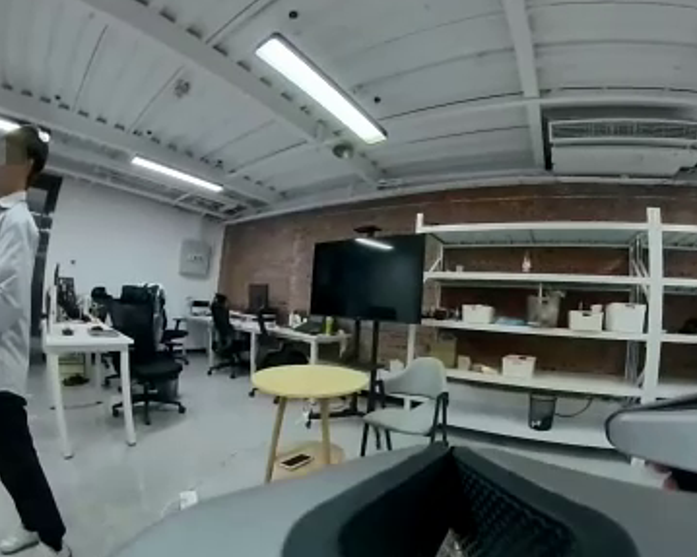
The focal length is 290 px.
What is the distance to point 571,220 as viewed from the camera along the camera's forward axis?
2.29 meters

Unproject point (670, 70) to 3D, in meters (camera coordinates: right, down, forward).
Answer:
(2.030, -1.570, 1.001)

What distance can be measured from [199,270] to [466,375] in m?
5.32

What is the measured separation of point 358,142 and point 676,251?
3.51 metres

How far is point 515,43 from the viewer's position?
131.9 cm

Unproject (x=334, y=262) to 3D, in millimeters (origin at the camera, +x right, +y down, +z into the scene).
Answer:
(-128, -145, 2818)

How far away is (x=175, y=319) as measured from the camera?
5.00 meters

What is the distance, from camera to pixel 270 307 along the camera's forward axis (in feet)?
15.53

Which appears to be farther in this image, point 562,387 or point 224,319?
point 224,319

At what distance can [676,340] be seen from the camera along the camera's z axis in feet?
3.98

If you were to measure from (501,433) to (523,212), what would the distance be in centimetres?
218.1

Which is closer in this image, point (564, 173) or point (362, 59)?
point (362, 59)

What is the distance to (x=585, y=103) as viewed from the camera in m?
1.71

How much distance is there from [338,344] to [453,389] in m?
1.55

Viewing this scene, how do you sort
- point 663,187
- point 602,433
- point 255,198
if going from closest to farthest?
point 602,433
point 663,187
point 255,198

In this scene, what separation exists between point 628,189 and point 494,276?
1.75 m

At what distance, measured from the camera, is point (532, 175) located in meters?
2.50

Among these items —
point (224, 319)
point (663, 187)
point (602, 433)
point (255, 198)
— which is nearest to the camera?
point (602, 433)

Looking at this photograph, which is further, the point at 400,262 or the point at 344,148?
the point at 344,148

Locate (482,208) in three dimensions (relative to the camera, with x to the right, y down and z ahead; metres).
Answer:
(1.403, -0.789, 2.912)

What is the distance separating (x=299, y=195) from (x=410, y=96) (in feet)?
9.51

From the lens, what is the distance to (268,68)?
88.41 inches

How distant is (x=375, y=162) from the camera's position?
3.62m
